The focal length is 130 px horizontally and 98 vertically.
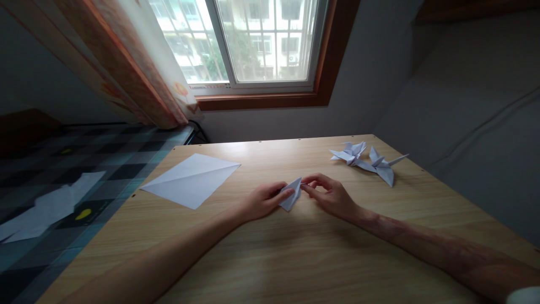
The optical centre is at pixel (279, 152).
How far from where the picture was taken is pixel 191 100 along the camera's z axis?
2.807ft

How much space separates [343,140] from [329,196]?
0.413 metres

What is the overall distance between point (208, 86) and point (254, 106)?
13.35 inches

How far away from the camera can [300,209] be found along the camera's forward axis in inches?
13.47

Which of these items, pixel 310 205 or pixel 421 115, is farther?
pixel 421 115

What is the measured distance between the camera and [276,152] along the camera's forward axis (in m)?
0.528

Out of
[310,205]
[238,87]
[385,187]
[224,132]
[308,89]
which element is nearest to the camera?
[310,205]

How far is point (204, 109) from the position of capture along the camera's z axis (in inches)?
38.34

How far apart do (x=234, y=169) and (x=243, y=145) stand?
16.7 cm

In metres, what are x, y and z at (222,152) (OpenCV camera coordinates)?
(-0.226, 0.001, 0.533)

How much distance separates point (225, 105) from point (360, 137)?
0.913 metres

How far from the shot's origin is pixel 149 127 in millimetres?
847

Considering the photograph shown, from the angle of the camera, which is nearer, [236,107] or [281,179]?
[281,179]

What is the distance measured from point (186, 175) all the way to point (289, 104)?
90.1 cm

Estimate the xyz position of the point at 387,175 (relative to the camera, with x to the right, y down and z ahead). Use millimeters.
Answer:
(328, 93, 410)

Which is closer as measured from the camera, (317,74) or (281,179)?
(281,179)

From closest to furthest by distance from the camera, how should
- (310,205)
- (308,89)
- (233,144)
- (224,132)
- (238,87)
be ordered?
(310,205) → (233,144) → (238,87) → (308,89) → (224,132)

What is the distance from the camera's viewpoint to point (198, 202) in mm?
360

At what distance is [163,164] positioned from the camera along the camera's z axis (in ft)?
1.550

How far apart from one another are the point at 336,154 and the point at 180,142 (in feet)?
2.797

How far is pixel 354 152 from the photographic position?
48.3 centimetres

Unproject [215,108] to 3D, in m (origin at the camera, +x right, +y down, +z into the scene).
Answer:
(-0.461, -0.420, 0.974)

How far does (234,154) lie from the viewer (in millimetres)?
521
